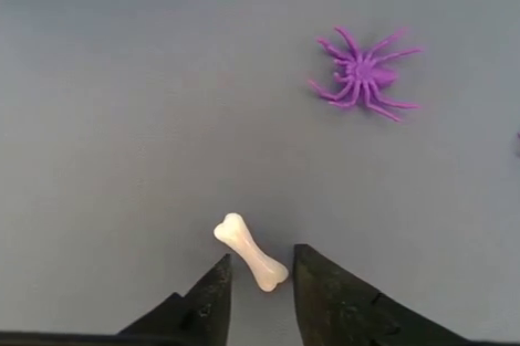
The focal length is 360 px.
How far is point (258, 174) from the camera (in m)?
0.106
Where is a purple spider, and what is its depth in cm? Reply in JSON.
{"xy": [365, 77], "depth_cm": 10.4}
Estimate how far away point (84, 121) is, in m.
0.106
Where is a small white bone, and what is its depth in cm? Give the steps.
Location: (232, 232)
Edges: (223, 221), (278, 283)
Span in pixels = √((278 − 223)² + (283 − 221)²) = 83 px
Real span ≈ 2.4 cm
Depth = focal length × real span ÷ span in pixels = 360 × 2.4 ÷ 83 = 10.4 cm
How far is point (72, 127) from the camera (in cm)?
10.6
